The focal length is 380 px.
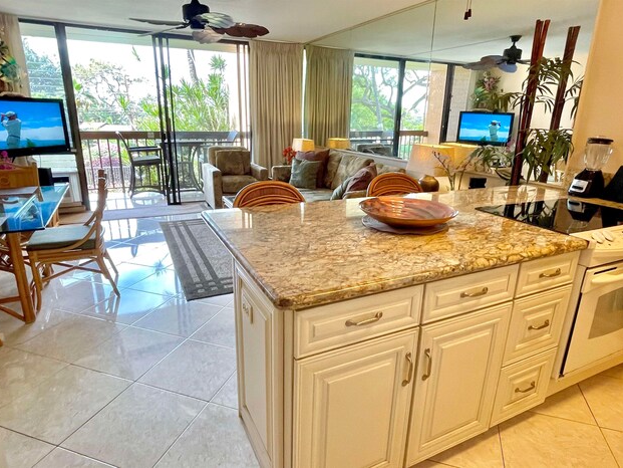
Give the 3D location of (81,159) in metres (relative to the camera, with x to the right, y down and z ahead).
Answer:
(-3.28, -1.07, 5.44)

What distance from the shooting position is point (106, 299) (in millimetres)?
2907

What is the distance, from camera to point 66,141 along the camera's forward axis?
4.98 metres

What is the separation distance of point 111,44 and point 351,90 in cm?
390

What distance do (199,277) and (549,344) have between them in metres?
2.60

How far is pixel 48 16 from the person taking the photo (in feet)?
15.4

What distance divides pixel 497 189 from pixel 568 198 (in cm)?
42

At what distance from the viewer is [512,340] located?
1520 mm

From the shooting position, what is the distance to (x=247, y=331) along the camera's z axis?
142cm

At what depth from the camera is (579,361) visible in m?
1.80

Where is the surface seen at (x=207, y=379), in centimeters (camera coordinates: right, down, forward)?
(-57, 79, 206)

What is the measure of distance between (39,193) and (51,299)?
870 millimetres

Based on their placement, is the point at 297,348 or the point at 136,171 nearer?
the point at 297,348

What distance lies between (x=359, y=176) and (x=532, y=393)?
2.37 meters

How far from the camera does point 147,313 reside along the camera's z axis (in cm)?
271

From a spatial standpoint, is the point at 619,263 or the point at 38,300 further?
the point at 38,300

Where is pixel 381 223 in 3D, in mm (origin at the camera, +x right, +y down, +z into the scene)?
(310, -47, 1676)

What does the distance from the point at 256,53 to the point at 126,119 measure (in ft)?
8.60

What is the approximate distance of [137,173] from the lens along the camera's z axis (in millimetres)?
6649

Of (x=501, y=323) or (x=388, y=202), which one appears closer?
(x=501, y=323)

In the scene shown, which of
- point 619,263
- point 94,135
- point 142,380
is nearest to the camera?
point 619,263

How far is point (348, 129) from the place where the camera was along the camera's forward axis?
583cm

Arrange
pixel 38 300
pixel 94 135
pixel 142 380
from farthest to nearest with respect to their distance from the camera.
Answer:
pixel 94 135 > pixel 38 300 > pixel 142 380
